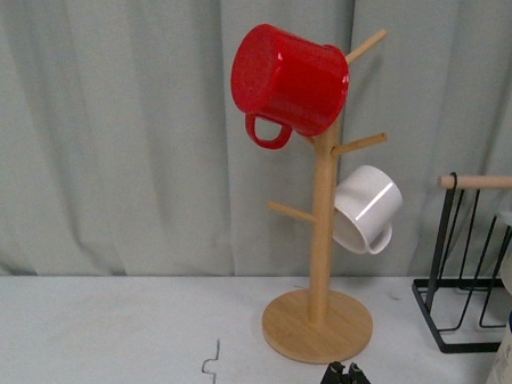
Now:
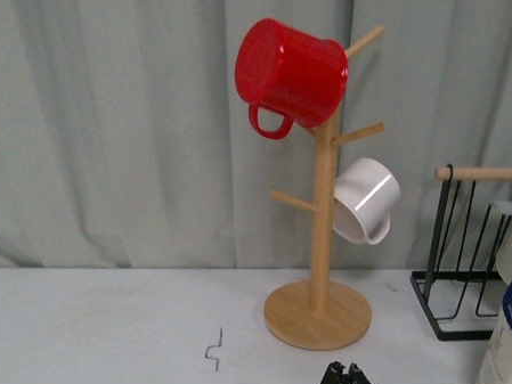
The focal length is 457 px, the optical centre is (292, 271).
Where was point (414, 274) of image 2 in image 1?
[416, 281]
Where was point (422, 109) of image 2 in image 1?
[425, 115]
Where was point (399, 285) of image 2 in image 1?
[401, 293]
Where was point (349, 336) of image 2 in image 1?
[349, 349]
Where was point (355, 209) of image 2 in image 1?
[355, 218]
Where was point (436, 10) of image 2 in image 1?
[440, 13]
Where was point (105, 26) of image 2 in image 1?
[96, 30]
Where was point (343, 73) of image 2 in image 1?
[344, 80]
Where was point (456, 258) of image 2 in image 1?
[459, 265]
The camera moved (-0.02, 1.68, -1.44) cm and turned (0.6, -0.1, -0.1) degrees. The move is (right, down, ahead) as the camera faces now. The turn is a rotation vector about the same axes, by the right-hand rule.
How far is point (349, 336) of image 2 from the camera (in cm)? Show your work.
Match in image 1: (349, 349)
Lens distortion: small
With the camera's turn undone = (349, 349) rotated by (-0.6, 0.1, 0.1) degrees = (350, 354)
Parallax in y = 354 - 336 = 18 px
Pixels from centre = 354 - 271 = 83 px
Depth = (focal length × move down - pixels from centre × move ahead) / parallax = (457 × 1.68 - 83 × (-1.44)) / 18 = (767.76 - (-119.52)) / 18 = 887.28 / 18 = 49.3 cm
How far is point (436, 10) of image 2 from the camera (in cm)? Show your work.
Match in image 1: (440, 13)
Lens distortion: small
With the camera's turn undone = (440, 13) rotated by (-0.6, 0.1, 0.1) degrees = (440, 19)
Parallax in y = 19 - 10 = 9 px, too small to triangulate
Depth ≈ 43.4 cm
